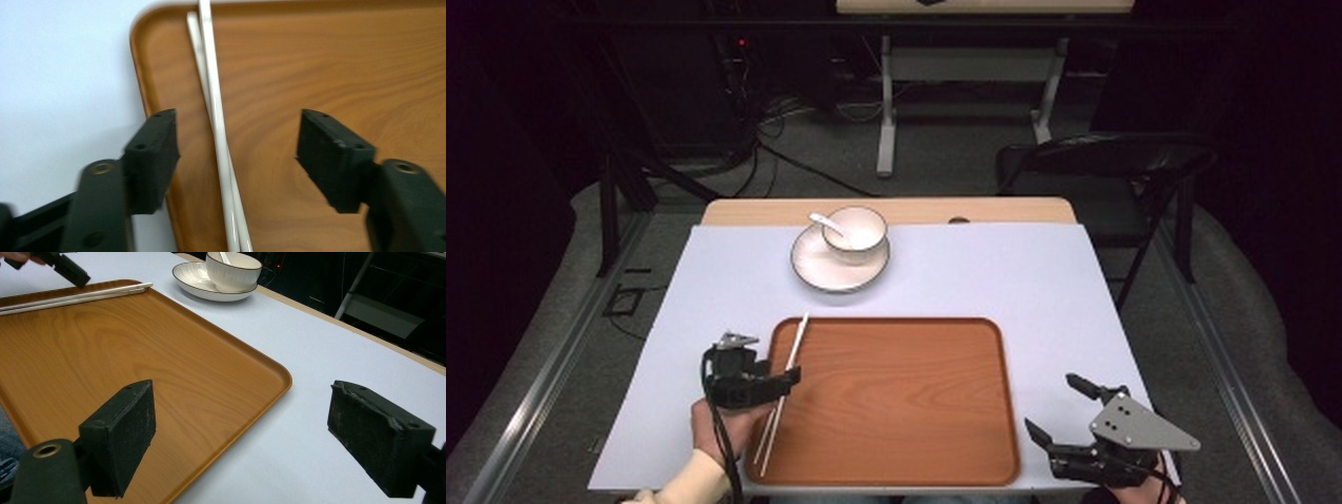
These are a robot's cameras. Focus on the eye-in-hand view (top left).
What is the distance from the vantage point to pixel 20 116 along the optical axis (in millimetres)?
109

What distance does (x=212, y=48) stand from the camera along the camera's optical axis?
0.14 meters

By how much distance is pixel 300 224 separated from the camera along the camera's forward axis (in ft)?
0.40

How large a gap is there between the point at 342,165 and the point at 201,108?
8.2cm

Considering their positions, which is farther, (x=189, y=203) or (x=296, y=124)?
(x=296, y=124)

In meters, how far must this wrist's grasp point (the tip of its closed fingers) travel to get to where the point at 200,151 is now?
0.03

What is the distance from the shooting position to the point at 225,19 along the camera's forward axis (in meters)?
0.16

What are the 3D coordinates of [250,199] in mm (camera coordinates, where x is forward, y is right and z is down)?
(120, 15, 39)

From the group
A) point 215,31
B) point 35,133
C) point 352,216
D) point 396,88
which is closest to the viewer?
point 35,133

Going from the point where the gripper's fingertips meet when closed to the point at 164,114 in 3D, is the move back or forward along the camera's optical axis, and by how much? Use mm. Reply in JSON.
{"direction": "back", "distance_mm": 22}

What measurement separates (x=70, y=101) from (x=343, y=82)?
0.594 feet

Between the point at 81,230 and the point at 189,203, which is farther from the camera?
the point at 189,203

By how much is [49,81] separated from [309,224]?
16.0 centimetres

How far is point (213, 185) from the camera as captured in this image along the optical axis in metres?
0.12

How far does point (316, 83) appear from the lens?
164 millimetres

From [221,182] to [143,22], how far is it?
4.23 inches

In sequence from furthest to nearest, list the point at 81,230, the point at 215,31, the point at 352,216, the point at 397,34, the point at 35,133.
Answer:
the point at 397,34 > the point at 215,31 > the point at 352,216 > the point at 35,133 > the point at 81,230

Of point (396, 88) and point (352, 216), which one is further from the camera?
point (396, 88)

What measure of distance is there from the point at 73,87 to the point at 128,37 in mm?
47

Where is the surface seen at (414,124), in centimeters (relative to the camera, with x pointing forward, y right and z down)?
(17.4, 14.8, -0.1)

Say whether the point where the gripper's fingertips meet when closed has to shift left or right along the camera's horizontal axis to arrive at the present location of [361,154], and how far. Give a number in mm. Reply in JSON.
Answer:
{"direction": "right", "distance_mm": 33}

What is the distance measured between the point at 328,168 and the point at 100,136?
108 mm

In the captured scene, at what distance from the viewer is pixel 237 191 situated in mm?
119

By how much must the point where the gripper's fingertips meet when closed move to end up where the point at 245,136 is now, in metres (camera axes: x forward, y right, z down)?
(0.021, 0.003, 0.000)

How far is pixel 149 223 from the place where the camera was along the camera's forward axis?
0.11 m

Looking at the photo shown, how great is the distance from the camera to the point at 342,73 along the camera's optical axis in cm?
17.5

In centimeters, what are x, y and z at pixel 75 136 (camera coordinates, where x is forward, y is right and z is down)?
(11.4, -7.4, 0.5)
